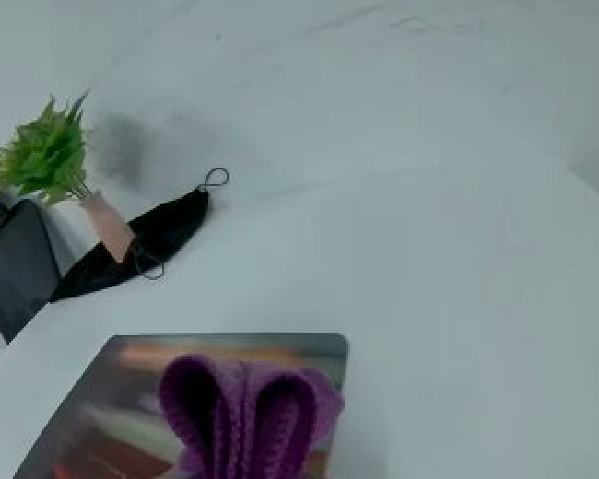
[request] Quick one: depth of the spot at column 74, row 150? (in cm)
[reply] approximately 32.5 cm
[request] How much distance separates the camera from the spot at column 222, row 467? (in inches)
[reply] approximately 2.6 in
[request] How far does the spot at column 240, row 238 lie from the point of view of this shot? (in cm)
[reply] approximately 35.9 cm
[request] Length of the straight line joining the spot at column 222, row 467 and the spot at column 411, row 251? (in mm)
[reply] approximately 215 mm
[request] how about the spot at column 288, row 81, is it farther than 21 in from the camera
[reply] no
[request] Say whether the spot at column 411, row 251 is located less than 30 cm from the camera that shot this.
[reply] yes
